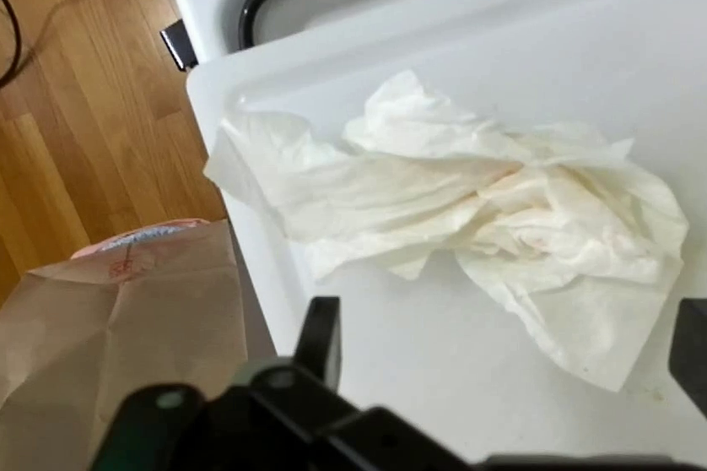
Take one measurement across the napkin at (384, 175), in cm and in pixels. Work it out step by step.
Real size ≈ 18.8 cm
Edge pixels: (224, 115), (673, 285)
Apparent size = √((673 - 224)² + (285 - 115)²) = 480 px
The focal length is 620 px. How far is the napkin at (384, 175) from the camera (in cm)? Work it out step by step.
Depth = focal length · real size / apparent size = 620 · 18.8 / 480 = 24.3 cm
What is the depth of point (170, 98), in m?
1.247
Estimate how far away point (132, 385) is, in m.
0.471
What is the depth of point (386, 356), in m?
0.279
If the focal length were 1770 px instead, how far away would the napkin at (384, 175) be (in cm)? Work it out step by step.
Depth = focal length · real size / apparent size = 1770 · 18.8 / 480 = 69.3 cm
